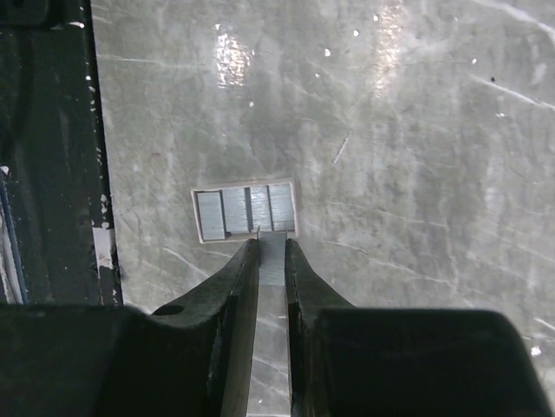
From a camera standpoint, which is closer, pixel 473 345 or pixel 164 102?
pixel 473 345

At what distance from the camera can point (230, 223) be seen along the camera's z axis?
0.181 metres

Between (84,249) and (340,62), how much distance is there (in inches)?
7.15

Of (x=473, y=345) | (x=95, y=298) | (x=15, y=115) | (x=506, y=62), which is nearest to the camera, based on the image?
(x=473, y=345)

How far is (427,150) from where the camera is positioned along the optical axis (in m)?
0.172

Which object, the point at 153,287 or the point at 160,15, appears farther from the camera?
the point at 153,287

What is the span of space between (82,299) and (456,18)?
10.27 inches

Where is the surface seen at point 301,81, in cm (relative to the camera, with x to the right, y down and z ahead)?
(0.9, -6.2, 16.8)

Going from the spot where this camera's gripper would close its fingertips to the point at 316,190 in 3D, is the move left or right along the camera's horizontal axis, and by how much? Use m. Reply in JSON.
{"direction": "right", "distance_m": 0.023}

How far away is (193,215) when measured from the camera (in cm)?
19.4

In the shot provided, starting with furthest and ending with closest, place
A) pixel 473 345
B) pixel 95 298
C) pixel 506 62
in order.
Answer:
pixel 95 298
pixel 506 62
pixel 473 345

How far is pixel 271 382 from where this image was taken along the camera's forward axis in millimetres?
225

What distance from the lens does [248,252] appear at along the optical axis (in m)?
0.125

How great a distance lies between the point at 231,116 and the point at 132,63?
2.23 inches

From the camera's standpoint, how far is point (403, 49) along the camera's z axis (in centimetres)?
16.0

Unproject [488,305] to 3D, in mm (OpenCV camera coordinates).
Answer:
(118, 57, 195)

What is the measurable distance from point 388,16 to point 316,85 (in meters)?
0.045

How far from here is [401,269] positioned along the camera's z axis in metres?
0.193

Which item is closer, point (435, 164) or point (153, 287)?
point (435, 164)

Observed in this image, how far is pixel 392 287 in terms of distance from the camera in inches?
7.75

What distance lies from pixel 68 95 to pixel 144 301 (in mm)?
127

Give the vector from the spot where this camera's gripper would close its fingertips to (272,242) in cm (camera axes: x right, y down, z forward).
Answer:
(0.0, -0.2, 0.8)

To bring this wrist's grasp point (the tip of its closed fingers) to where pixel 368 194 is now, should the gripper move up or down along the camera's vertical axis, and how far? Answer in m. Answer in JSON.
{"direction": "up", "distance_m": 0.025}

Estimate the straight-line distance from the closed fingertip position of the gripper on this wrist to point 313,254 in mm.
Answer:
52

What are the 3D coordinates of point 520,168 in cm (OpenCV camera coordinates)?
(12.0, -1.9, 17.1)

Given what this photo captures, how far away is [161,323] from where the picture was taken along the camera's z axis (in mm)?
42

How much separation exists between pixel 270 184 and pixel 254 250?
0.056m
